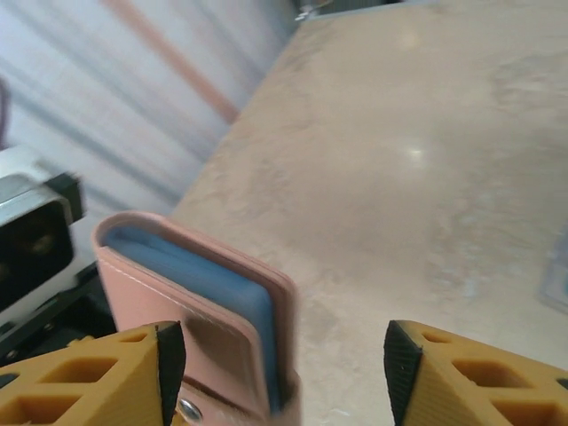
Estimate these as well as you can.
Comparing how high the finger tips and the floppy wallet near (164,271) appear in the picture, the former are lower.
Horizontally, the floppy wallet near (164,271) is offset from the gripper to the left.
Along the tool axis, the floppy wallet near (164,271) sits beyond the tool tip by 0.5 in.
